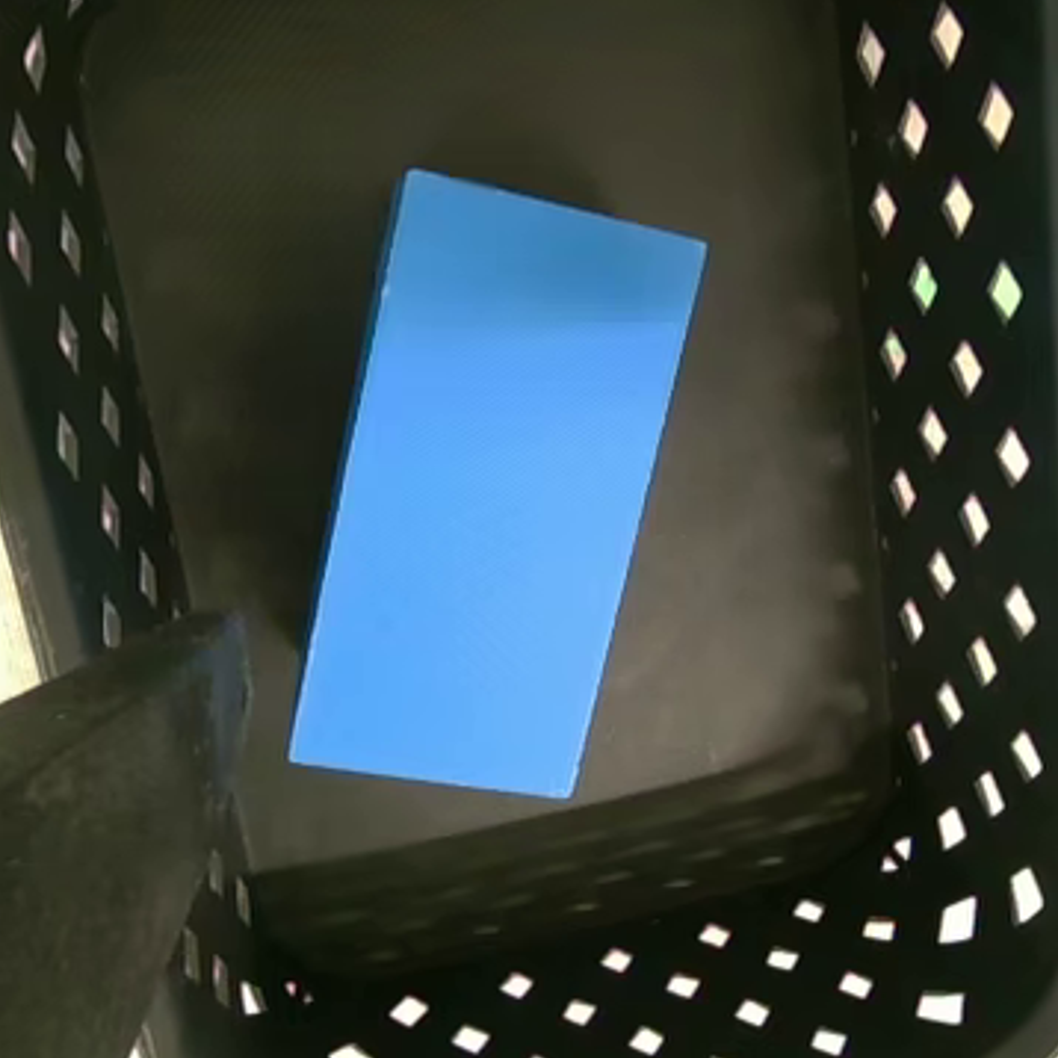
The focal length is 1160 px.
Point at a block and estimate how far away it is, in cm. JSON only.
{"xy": [500, 521], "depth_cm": 15.4}
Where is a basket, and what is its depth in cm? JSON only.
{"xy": [988, 344], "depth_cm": 16.8}
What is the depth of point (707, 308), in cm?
19.8
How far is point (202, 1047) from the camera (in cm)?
15.6
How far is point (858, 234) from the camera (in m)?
0.199
